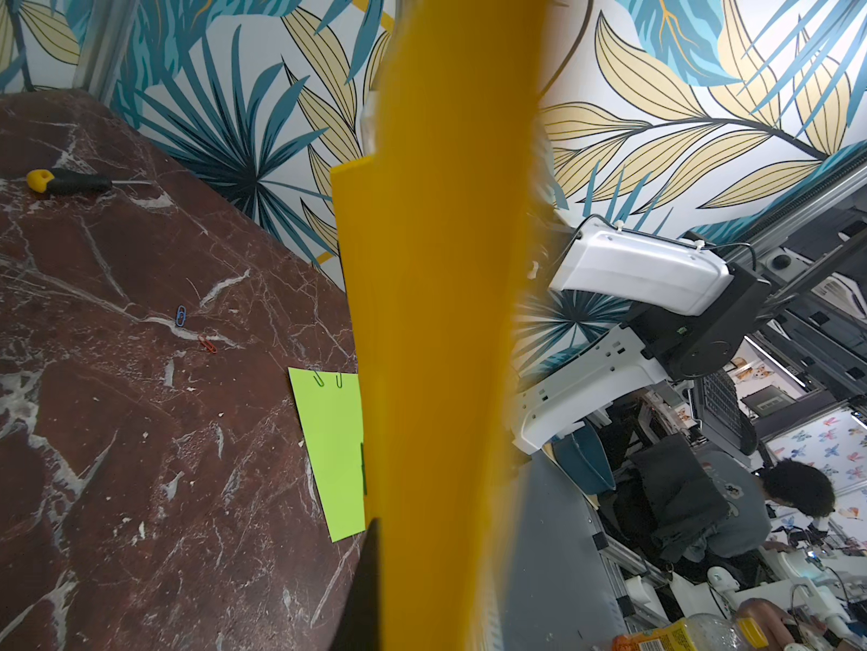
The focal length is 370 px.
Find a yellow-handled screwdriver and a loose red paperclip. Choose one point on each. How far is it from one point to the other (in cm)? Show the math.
Yellow-handled screwdriver: pixel (68, 182), depth ≈ 41.9 cm
Loose red paperclip: pixel (206, 344), depth ≈ 44.2 cm
Difference in the image plane ≈ 23.1 cm
Depth difference = 44.2 - 41.9 = 2.3 cm
Distance = sqrt(difference in the image plane^2 + depth difference^2) = sqrt(23.1^2 + 2.3^2) = 23.2 cm
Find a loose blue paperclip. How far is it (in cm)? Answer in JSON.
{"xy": [181, 315], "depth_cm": 44.1}
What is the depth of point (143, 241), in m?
0.47
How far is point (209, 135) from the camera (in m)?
0.64
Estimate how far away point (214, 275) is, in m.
0.52
